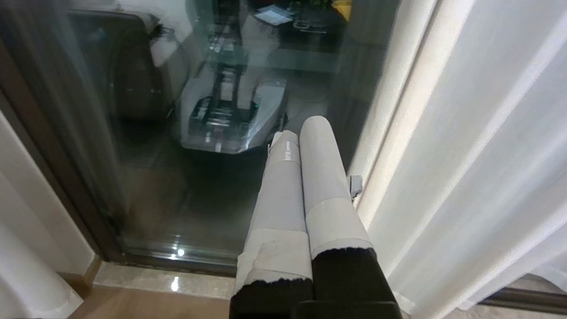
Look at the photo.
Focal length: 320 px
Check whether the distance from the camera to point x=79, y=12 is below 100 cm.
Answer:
Yes
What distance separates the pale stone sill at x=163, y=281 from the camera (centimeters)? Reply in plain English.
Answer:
The pale stone sill at x=163, y=281 lies at roughly 117.4 cm from the camera.
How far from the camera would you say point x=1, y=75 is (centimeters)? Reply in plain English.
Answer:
The z-distance from the camera to point x=1, y=75 is 64.2 cm.
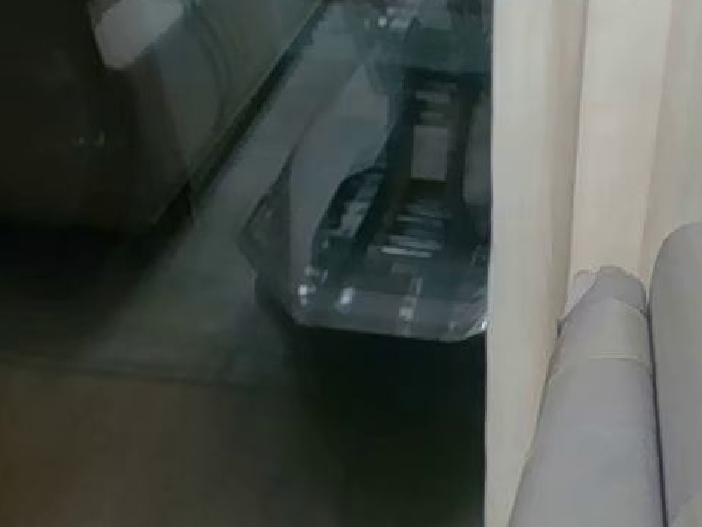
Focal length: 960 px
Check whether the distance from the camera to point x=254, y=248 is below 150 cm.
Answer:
Yes
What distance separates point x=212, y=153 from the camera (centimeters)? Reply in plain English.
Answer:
Point x=212, y=153 lies at roughly 79.0 cm from the camera.
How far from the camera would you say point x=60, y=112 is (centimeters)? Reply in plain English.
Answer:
The z-distance from the camera to point x=60, y=112 is 80.2 cm.
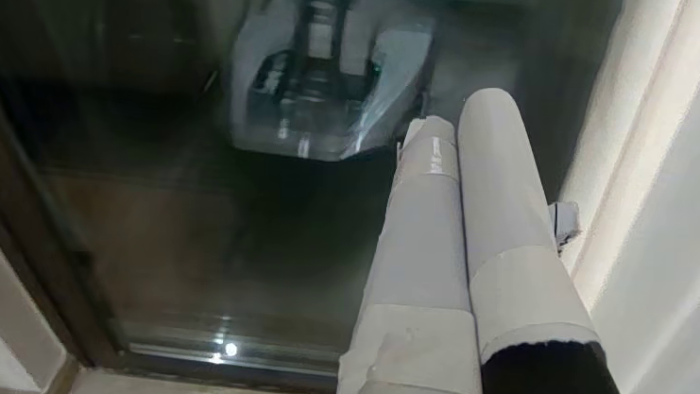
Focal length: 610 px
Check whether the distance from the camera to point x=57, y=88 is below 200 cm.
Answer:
Yes
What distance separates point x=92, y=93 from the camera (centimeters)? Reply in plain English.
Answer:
Point x=92, y=93 lies at roughly 80.7 cm from the camera.
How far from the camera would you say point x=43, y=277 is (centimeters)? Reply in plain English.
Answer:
The z-distance from the camera to point x=43, y=277 is 107.4 cm.
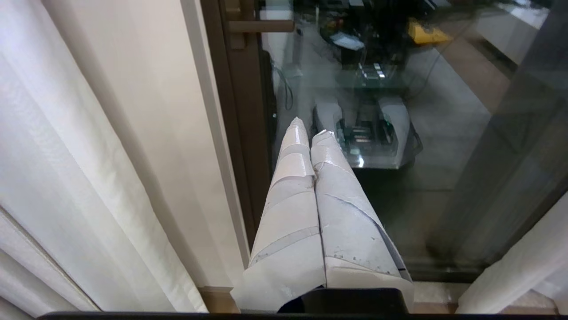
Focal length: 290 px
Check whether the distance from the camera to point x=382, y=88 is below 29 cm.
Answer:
No
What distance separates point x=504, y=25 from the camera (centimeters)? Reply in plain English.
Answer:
Point x=504, y=25 lies at roughly 59.3 cm from the camera.
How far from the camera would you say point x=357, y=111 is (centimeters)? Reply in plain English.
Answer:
The z-distance from the camera to point x=357, y=111 is 74.3 cm.
